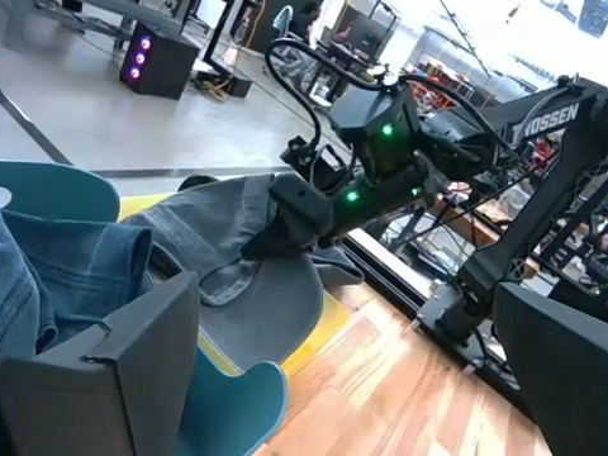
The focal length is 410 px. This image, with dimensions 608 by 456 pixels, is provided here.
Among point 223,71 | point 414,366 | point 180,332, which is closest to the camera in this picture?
point 180,332

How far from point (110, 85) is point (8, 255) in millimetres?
3635

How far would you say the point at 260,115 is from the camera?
4782 mm

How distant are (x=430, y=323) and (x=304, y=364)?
288 millimetres

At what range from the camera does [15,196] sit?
0.347 m

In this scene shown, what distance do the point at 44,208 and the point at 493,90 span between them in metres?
5.127

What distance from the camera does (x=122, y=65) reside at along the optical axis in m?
3.772

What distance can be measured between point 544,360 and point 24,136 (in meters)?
2.630

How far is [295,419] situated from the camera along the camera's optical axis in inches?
16.03

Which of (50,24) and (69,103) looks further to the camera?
(50,24)

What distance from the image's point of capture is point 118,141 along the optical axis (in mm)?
2660

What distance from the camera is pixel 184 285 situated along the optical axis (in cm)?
9.4

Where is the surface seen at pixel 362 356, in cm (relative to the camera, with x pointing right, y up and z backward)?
(8.0, -17.2, -54.4)

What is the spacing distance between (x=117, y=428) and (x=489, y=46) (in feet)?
17.552

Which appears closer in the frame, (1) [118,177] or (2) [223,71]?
(1) [118,177]

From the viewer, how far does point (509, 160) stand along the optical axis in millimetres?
445

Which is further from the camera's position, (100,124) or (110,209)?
(100,124)

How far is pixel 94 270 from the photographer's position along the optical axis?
11.98 inches

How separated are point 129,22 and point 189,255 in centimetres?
408.8

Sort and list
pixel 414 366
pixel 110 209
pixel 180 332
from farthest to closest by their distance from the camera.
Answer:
pixel 414 366
pixel 110 209
pixel 180 332

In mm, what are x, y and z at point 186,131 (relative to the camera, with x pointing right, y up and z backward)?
(-924, 772, -3359)

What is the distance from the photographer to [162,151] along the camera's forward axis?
9.376 ft

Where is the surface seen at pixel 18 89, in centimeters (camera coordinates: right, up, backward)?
(-168.9, 82.4, -257.4)
